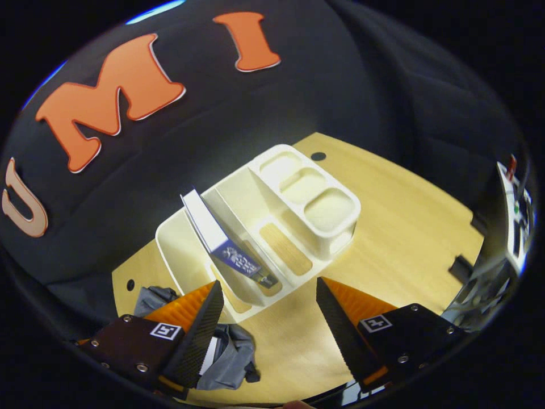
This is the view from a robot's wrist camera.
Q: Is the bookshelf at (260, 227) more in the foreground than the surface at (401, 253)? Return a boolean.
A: False
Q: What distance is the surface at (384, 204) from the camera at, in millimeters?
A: It's about 379 mm away.
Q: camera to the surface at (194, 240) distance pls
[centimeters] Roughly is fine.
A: Maybe 39 cm.
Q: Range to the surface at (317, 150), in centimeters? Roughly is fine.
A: About 59 cm.
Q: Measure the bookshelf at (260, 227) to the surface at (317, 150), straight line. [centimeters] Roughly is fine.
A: I'd say 36 cm.
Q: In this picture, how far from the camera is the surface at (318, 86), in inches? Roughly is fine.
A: Maybe 20 in.
